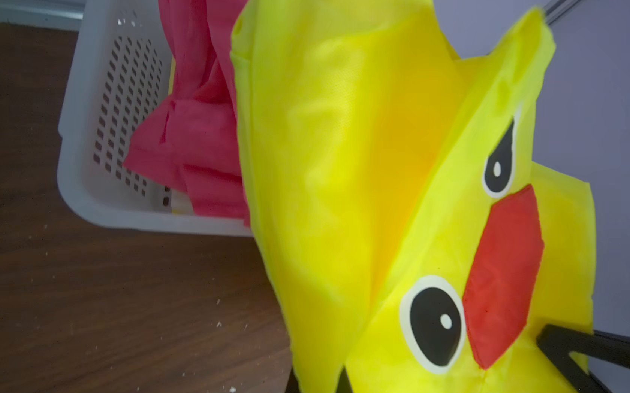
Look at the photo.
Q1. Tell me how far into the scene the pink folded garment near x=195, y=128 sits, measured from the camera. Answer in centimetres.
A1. 21.9 centimetres

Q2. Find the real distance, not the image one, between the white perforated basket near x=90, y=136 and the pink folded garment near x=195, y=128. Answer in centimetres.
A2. 7.2 centimetres

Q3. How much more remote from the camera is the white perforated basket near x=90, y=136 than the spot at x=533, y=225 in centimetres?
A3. 3.2 centimetres

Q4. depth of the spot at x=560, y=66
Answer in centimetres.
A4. 54.8 centimetres

